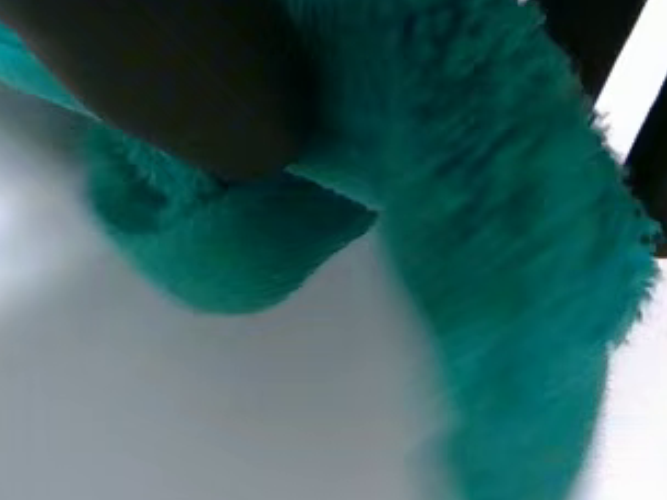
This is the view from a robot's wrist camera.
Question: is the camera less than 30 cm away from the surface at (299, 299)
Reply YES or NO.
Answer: YES

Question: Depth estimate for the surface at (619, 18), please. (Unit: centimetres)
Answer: About 14 cm

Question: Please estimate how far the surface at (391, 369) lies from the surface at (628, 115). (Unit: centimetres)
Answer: About 15 cm

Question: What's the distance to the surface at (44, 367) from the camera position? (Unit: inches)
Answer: About 6 in

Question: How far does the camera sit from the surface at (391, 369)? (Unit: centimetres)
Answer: About 18 cm

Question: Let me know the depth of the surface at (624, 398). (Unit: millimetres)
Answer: About 201 mm

